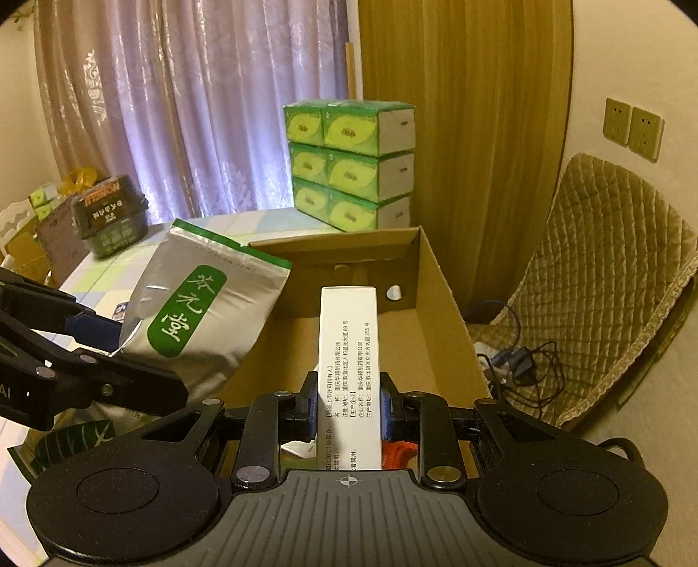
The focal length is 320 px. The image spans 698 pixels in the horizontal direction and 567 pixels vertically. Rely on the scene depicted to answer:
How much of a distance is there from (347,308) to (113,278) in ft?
2.271

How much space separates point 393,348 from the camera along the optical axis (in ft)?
1.343

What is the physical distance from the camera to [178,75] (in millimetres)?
1107

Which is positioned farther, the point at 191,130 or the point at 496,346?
the point at 191,130

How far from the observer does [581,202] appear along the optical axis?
20.93 inches

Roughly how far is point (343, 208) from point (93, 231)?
59.8 centimetres

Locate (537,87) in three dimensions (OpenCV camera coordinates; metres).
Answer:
(0.432, -0.491, 0.533)

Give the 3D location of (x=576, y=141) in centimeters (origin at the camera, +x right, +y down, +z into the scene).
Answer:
(54.4, -38.2, 56.6)

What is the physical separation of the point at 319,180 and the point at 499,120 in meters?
0.434

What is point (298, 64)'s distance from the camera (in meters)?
1.159

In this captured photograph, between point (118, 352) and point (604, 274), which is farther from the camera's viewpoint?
point (604, 274)

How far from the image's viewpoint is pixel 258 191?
5.258 feet

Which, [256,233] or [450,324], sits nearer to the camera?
[450,324]

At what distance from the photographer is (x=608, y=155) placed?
0.469 metres

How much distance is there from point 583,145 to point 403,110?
0.467 metres

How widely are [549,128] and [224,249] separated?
795 millimetres

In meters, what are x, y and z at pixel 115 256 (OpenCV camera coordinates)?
(-0.583, -0.115, 0.662)

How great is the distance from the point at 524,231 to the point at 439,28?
568mm

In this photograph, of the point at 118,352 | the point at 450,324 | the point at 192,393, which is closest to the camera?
the point at 118,352

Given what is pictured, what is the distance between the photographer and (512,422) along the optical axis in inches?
3.01

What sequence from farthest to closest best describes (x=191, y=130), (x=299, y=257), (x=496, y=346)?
(x=191, y=130) > (x=496, y=346) > (x=299, y=257)

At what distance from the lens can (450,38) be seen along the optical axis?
0.483m

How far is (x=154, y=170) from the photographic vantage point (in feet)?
4.535
